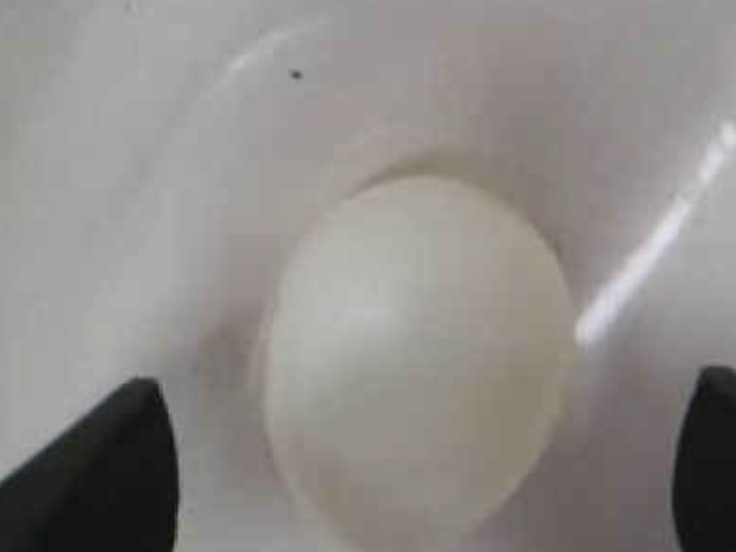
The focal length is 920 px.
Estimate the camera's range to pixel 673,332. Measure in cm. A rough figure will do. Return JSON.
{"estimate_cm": 14}
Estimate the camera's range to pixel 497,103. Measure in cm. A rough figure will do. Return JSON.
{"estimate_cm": 13}
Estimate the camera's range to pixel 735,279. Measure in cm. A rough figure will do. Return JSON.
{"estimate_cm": 14}
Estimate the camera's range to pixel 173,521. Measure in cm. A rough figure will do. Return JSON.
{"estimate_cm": 12}
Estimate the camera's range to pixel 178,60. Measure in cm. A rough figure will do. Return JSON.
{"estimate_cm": 14}
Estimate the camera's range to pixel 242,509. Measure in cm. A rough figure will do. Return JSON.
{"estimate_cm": 16}
